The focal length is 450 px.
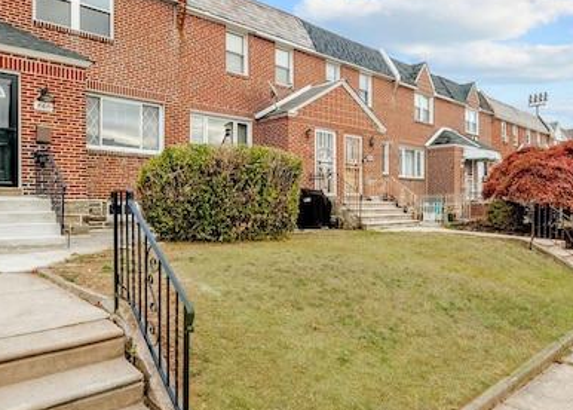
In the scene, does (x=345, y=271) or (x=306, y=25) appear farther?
(x=306, y=25)

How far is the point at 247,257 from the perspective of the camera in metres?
7.31

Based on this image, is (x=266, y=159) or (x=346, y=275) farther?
(x=266, y=159)

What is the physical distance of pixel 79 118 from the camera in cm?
1060

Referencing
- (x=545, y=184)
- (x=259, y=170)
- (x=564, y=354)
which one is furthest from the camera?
(x=545, y=184)

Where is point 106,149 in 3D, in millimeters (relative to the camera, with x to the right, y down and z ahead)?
(-4992, -1557, 12609)

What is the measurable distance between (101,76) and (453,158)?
60.3 feet

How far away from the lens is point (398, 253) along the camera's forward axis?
9.52 metres

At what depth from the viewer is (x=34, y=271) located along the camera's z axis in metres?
5.97

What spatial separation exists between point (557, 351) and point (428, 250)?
464cm

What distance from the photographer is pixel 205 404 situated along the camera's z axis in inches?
137

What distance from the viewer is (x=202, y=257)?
23.4 ft

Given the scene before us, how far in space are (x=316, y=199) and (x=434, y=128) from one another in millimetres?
14998

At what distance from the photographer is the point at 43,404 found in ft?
9.69

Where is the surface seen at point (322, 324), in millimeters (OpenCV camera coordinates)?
(420, 1360, 5238)

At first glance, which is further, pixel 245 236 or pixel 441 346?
pixel 245 236

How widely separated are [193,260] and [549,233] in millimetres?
11588

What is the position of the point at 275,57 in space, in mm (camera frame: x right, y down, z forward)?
(-423, -5775, 17517)

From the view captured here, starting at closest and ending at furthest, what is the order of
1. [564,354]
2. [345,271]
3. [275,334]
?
[275,334]
[564,354]
[345,271]

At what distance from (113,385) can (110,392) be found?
2.0 inches

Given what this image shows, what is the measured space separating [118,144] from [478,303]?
10356 mm

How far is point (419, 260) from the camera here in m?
9.08

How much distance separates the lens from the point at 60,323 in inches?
154
